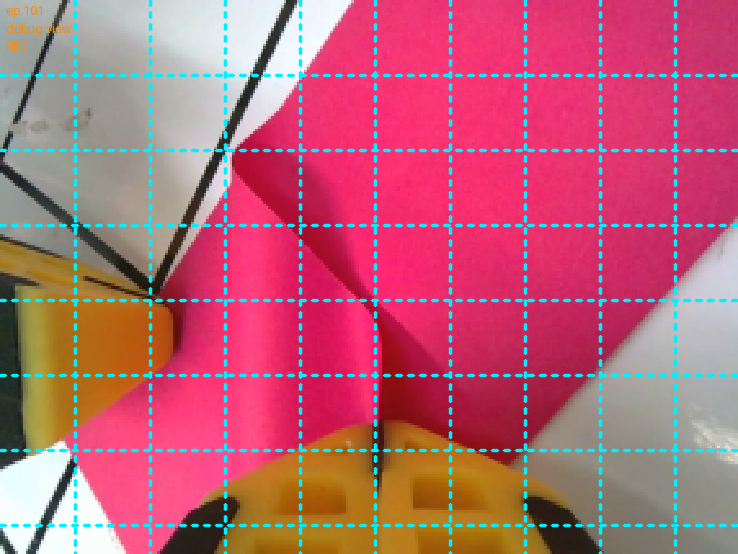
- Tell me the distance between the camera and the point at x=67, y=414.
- 0.094 m.
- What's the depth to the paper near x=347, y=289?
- 0.102 m.
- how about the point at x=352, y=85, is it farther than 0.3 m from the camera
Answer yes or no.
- No.
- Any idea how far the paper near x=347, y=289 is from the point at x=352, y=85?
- 0.049 m.
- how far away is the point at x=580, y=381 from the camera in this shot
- 0.083 m.
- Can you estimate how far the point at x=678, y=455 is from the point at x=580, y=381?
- 0.019 m.
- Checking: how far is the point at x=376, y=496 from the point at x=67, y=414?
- 0.071 m.
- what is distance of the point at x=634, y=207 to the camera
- 0.082 m.
